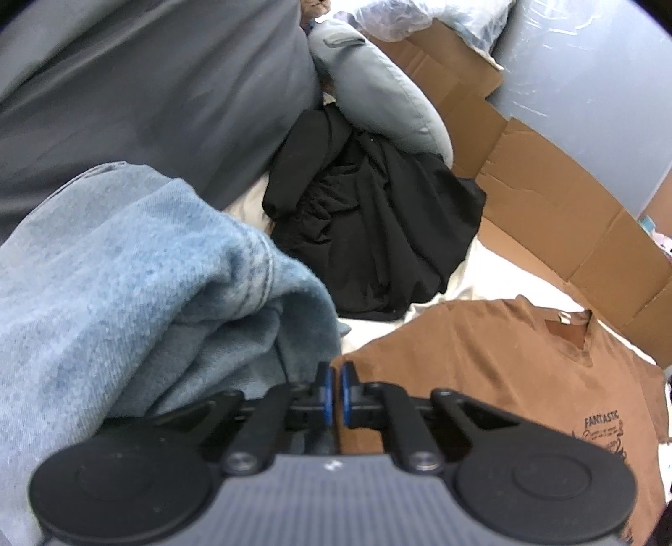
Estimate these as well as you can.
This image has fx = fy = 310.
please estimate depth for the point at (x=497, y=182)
Somewhere near 534 millimetres.

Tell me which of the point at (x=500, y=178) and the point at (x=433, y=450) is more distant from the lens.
the point at (x=500, y=178)

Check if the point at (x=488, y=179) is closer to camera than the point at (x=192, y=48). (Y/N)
N

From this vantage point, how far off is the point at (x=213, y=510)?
Close to 44 millimetres.

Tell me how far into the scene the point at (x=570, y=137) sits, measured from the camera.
Close to 408 millimetres.

